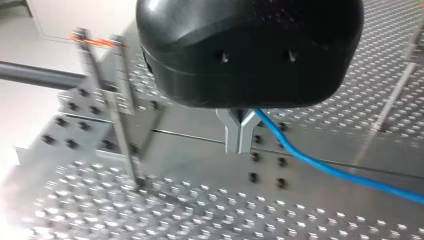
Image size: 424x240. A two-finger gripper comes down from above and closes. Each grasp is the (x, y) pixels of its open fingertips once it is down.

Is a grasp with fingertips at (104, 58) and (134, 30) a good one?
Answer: No

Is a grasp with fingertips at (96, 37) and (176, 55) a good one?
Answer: No

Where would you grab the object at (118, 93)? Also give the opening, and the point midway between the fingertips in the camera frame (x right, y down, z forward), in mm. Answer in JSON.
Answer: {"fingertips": [[57, 68], [157, 75]], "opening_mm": 73, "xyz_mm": [-78, -40, 223]}

